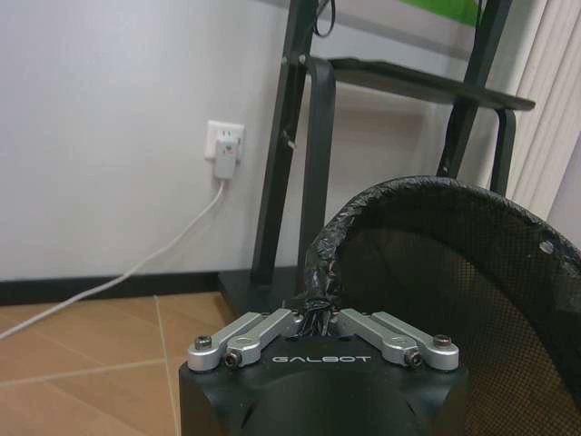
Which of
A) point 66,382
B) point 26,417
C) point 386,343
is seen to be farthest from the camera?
point 66,382

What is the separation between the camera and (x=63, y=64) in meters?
0.64

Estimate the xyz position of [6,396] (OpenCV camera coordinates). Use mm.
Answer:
(-450, 272, 556)

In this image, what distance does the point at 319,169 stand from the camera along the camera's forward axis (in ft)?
2.02

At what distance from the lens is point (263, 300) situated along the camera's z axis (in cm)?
78.1

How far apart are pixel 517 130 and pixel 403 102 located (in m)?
0.32

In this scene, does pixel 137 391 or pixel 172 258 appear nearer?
pixel 137 391

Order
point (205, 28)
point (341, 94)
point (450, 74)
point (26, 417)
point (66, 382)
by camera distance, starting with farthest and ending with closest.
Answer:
point (450, 74)
point (341, 94)
point (205, 28)
point (66, 382)
point (26, 417)

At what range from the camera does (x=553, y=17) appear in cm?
89.1

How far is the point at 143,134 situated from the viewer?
2.427ft

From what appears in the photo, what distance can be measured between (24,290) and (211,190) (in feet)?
1.47

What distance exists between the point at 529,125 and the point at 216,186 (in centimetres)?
87.8

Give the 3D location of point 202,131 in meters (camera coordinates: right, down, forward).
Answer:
(-0.199, -0.204, 0.785)

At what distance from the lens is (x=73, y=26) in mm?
631

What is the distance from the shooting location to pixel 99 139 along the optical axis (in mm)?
710

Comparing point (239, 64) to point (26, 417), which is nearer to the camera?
point (26, 417)

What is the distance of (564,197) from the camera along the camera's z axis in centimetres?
116.2

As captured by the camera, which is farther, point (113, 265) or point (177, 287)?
point (177, 287)

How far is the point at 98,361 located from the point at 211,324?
0.766 ft

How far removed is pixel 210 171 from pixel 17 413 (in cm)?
54.8

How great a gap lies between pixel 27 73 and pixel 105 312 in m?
0.49

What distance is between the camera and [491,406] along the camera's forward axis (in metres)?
0.26

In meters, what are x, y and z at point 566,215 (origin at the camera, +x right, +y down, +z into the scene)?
(0.897, -0.025, 1.158)
